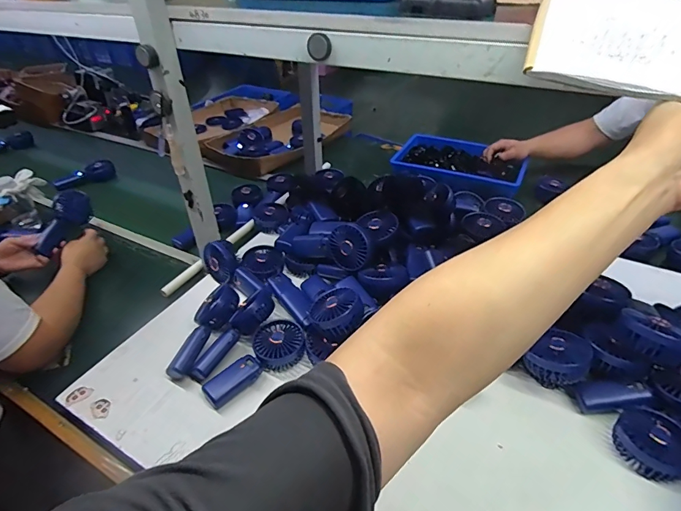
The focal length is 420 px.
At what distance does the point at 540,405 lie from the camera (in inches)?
25.78

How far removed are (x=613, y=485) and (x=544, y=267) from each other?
17.86 inches

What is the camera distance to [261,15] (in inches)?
22.45

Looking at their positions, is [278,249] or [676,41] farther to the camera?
[278,249]

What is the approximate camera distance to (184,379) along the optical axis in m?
0.69

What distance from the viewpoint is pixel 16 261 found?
938 mm

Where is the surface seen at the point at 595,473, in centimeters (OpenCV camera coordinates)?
(34.2, 29.3, 58.0)

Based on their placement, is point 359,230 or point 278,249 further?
point 278,249

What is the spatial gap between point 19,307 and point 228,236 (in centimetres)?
47.0

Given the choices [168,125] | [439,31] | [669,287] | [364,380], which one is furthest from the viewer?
[669,287]

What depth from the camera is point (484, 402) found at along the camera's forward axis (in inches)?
25.31

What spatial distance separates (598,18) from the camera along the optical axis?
0.41 m

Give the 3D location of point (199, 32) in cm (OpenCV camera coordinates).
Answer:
(-23.6, -37.1, 68.3)

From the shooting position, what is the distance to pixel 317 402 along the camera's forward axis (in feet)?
0.78

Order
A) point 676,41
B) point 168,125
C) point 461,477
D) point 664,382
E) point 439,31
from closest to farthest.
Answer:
1. point 676,41
2. point 439,31
3. point 461,477
4. point 664,382
5. point 168,125

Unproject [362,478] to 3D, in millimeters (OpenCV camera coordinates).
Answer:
(11, 119, 223)

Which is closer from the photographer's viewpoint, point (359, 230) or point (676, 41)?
point (676, 41)

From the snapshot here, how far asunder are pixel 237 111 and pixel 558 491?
2.01 m

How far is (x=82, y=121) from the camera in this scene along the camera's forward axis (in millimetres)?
1837

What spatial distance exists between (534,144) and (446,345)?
118.0 cm

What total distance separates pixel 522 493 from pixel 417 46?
1.896 feet

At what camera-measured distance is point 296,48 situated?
23.06 inches

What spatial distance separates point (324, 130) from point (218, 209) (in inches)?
25.15
